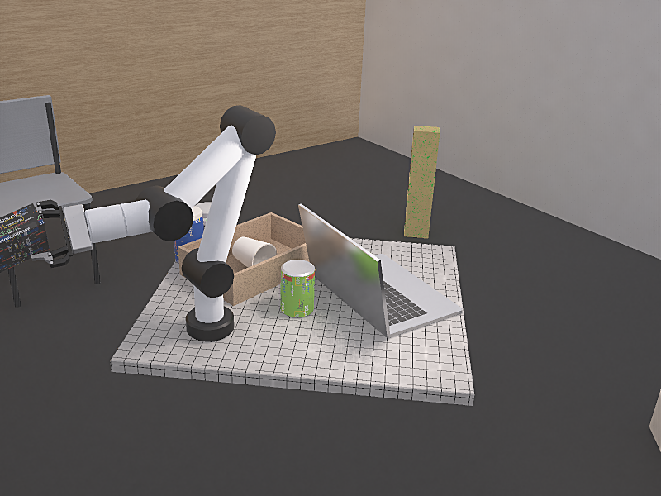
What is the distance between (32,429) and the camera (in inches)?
97.47

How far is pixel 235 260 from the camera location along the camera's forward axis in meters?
1.732

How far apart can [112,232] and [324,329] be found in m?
0.508

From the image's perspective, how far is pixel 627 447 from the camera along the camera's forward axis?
2506mm

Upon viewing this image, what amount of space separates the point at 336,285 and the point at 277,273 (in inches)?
5.86

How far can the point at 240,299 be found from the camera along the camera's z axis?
155.4 cm

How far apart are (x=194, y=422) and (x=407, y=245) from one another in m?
1.184

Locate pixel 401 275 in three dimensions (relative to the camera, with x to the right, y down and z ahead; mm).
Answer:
(174, 67, 1676)

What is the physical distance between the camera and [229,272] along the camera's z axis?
1378 millimetres

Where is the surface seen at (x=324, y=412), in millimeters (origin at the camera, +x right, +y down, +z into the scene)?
(-24, 626, 2614)

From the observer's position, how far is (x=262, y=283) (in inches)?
62.65

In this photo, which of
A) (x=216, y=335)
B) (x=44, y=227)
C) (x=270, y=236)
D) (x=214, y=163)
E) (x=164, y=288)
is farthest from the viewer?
(x=270, y=236)

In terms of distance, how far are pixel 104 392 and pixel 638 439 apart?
2.025 meters

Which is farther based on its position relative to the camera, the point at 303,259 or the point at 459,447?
the point at 459,447

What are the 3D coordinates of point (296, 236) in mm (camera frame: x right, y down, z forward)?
(-88, -31, 1776)

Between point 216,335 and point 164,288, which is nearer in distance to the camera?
point 216,335

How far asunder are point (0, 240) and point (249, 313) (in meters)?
0.593

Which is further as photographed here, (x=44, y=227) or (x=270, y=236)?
(x=270, y=236)

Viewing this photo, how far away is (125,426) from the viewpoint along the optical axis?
250.9 centimetres

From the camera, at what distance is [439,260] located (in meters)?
1.780

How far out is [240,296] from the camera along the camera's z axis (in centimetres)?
155.2

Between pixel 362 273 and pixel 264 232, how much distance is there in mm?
475

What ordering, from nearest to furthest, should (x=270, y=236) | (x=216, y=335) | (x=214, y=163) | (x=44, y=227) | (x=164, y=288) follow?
(x=44, y=227)
(x=214, y=163)
(x=216, y=335)
(x=164, y=288)
(x=270, y=236)
